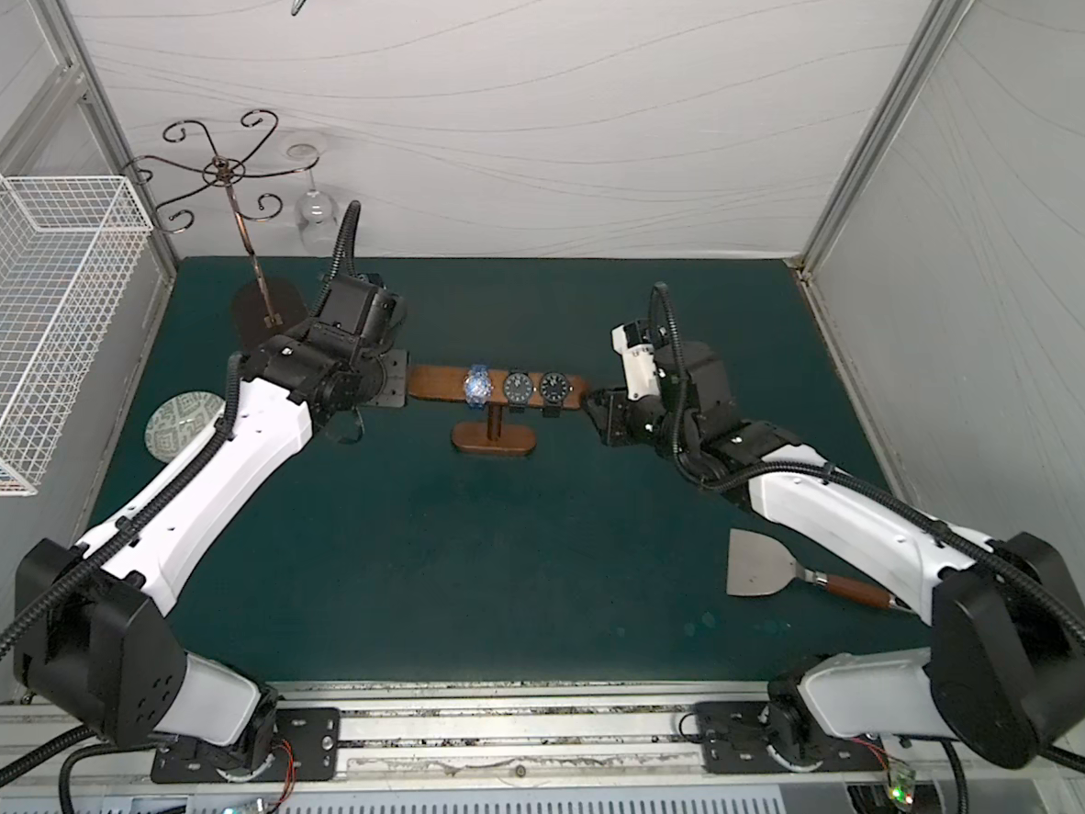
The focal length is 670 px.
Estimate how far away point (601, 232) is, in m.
1.224
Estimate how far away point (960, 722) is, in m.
0.461
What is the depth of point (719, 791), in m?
0.727
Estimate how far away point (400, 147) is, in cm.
112.7
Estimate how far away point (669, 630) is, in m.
0.835
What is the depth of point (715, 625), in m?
0.836
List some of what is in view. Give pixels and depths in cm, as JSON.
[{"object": "wooden T-shaped watch stand", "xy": [425, 381], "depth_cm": 89.2}, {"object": "blue translucent watch", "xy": [477, 387], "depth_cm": 87.0}, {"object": "green patterned ceramic bowl", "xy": [176, 420], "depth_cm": 99.2}, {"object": "black wire glass holder stand", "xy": [269, 310], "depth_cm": 111.3}, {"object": "hanging clear wine glass", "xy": [318, 213], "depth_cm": 99.2}, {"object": "aluminium base rail", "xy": [412, 740], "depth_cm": 76.4}]
